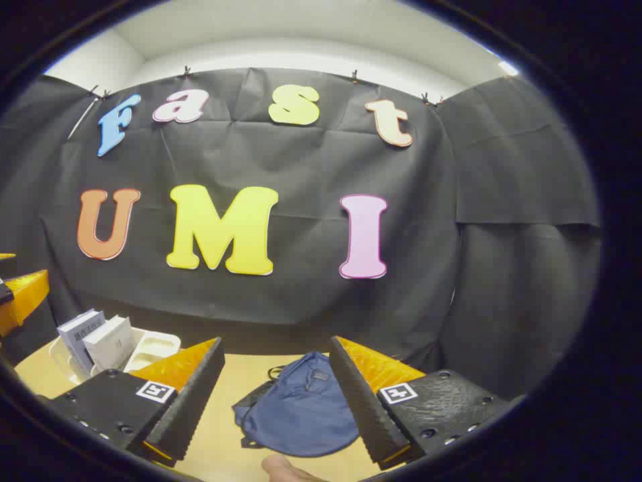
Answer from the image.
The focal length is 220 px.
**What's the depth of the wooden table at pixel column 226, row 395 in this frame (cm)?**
41.6 cm

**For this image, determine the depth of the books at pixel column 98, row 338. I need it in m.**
0.200 m

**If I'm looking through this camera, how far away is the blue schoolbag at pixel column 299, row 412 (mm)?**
373 mm

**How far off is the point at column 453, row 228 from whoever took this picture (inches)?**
33.1 in

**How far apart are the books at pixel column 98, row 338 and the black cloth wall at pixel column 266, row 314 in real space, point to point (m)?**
0.498 m

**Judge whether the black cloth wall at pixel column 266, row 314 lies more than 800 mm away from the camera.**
Nope

